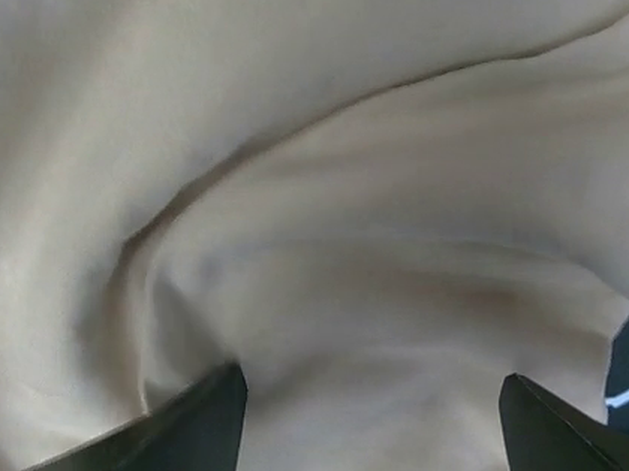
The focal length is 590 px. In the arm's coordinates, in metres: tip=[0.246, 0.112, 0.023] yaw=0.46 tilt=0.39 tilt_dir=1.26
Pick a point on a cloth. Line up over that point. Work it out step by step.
Cloth: at (393, 177)
Going straight down, the gripper lands at: (359, 367)
Error right in the image ≈ 0.009 m
Error up in the image ≈ 0.052 m
Image right, in the arm's axes = (cos(yaw), sin(yaw)) = (cos(0.46), sin(0.46)) = (0.896, 0.444)
Image up, in the arm's axes = (-sin(yaw), cos(yaw)) = (-0.444, 0.896)
Move = error right × image right + error up × image up = 0.009 × (0.896, 0.444) + 0.052 × (-0.444, 0.896) = (-0.015, 0.051) m
Target = tip + move = (0.246, 0.112) + (-0.015, 0.051) = (0.231, 0.163) m
Length of the move = √((-0.015)² + 0.051²) = 0.053 m
Lined up already (within 0.02 m)? 0.053 ≥ 0.02, so no
